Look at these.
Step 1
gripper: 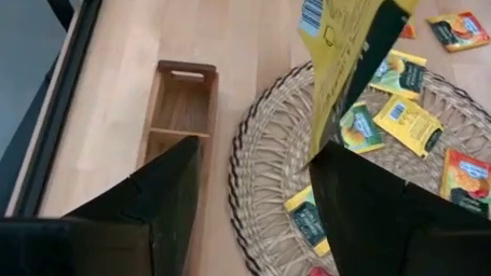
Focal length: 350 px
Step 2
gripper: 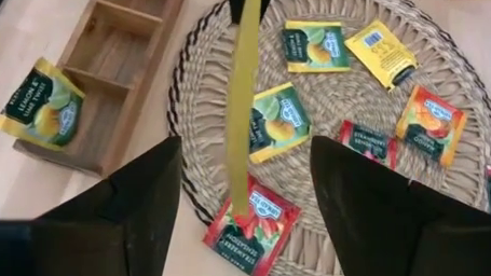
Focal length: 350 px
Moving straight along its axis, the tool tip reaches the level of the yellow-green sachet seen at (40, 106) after 18.0 cm.
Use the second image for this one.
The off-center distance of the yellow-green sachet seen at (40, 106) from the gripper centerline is 16.3 cm to the left.
